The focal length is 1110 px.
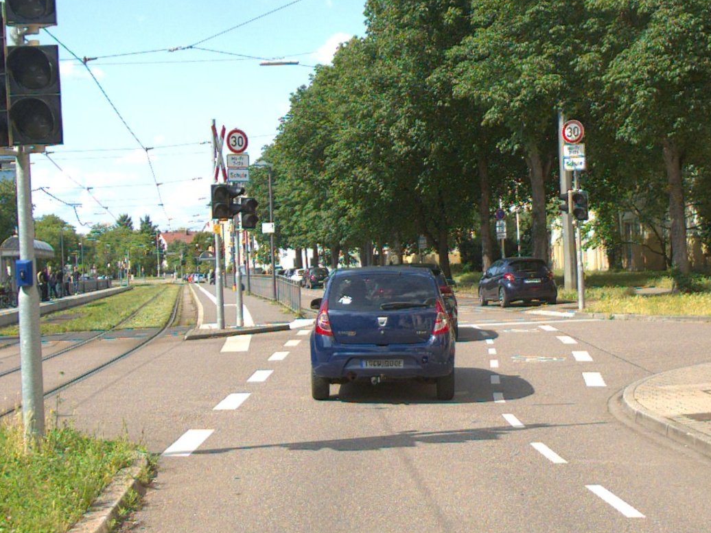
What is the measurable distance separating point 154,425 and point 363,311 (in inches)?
109

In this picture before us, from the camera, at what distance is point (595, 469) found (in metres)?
8.53

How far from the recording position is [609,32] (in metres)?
28.1

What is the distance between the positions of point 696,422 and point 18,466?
590 centimetres

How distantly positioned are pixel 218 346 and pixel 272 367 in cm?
474

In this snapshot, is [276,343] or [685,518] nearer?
[685,518]

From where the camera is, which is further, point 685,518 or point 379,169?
point 379,169

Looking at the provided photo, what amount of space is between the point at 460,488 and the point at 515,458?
1335 millimetres

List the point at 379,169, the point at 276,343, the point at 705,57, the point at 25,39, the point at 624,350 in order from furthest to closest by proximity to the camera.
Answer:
1. the point at 379,169
2. the point at 705,57
3. the point at 276,343
4. the point at 624,350
5. the point at 25,39

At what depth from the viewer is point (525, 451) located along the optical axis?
938 centimetres

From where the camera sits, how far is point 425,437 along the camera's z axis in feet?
33.7

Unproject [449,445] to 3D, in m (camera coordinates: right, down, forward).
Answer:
(0.81, 1.48, 9.59)

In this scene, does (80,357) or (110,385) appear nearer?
(110,385)

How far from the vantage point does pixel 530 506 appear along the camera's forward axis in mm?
7227

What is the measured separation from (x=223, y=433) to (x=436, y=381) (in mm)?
3492

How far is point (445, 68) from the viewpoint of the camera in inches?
1517

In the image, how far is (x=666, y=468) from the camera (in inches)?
335

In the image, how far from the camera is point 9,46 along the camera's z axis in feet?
28.3

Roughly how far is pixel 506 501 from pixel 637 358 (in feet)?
34.4

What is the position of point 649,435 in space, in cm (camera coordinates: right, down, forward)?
(271, 149, 1013)

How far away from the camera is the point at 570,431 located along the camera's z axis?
1044cm

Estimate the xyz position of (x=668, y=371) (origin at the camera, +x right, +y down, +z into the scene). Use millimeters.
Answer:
(4179, 1341, 14672)

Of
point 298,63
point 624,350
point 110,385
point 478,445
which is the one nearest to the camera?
point 478,445
